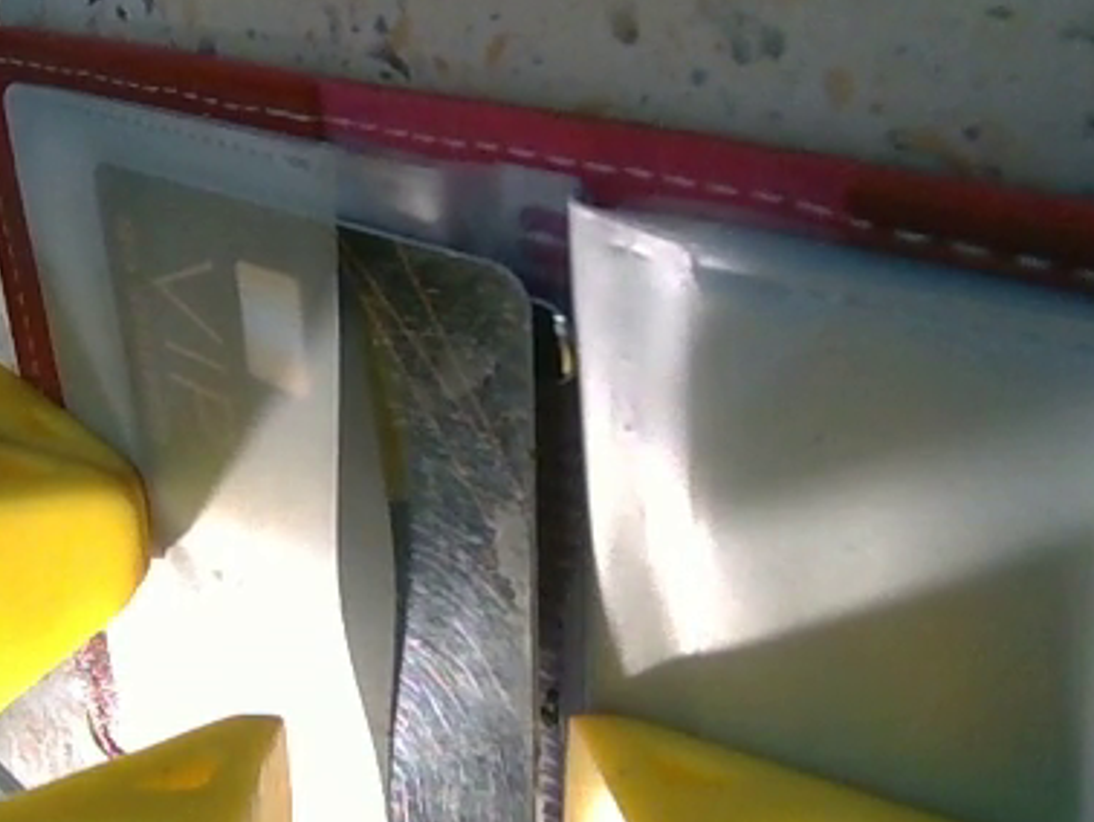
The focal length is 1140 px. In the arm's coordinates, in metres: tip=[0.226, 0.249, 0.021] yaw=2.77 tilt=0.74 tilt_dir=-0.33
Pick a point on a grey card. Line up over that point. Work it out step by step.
Grey card: pixel (452, 600)
Where the gripper would land: (496, 712)
Error right in the image ≈ -0.005 m
Error up in the image ≈ 0.010 m
Image right, in the arm's axes = (cos(yaw), sin(yaw)) = (cos(2.77), sin(2.77)) = (-0.932, 0.363)
Image up, in the arm's axes = (-sin(yaw), cos(yaw)) = (-0.363, -0.932)
Move = error right · image right + error up · image up = -0.005 · (-0.932, 0.363) + 0.010 · (-0.363, -0.932) = (0.001, -0.011) m
New position = tip + move = (0.226, 0.249) + (0.001, -0.011) = (0.227, 0.238) m
Length of the move = √(0.001² + (-0.011)²) = 0.011 m
Lined up before moving (within 0.02 m)? 0.011 < 0.02, so yes
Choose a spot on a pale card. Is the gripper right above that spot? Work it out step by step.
Pale card: pixel (221, 400)
Where the gripper would land: (496, 712)
Error right in the image ≈ -0.035 m
Error up in the image ≈ 0.018 m
Image right, in the arm's axes = (cos(yaw), sin(yaw)) = (cos(2.77), sin(2.77)) = (-0.932, 0.363)
Image up, in the arm's axes = (-sin(yaw), cos(yaw)) = (-0.363, -0.932)
Move = error right · image right + error up · image up = -0.035 · (-0.932, 0.363) + 0.018 · (-0.363, -0.932) = (0.026, -0.029) m
New position = tip + move = (0.226, 0.249) + (0.026, -0.029) = (0.252, 0.220) m
Length of the move = √(0.026² + (-0.029)²) = 0.039 m
Lined up (within 0.02 m)? 0.039 ≥ 0.02, so no
